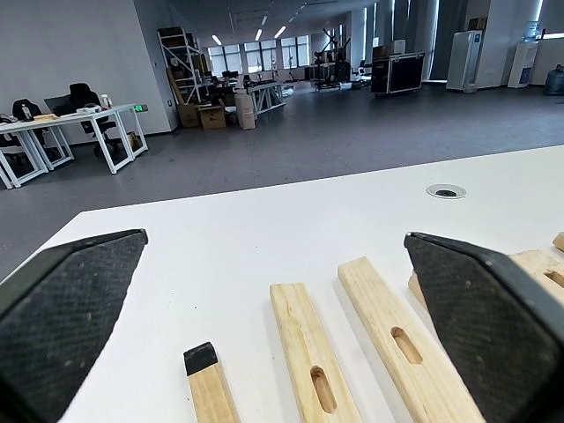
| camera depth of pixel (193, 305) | 29.5 cm |
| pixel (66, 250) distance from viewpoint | 6.2 cm |
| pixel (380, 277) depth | 26.8 cm |
